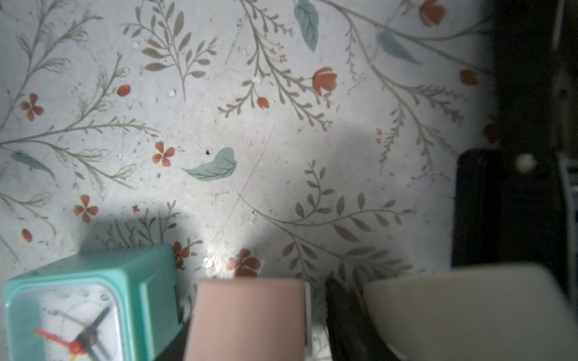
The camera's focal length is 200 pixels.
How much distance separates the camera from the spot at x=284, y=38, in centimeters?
9.7 centimeters.
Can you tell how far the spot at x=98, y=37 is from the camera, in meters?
0.108 meters.
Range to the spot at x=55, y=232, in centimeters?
11.5 centimeters.
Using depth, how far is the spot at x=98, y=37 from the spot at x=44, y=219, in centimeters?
10.1 centimeters.
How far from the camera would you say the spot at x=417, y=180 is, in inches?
3.6 inches.
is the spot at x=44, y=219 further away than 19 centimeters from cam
No.
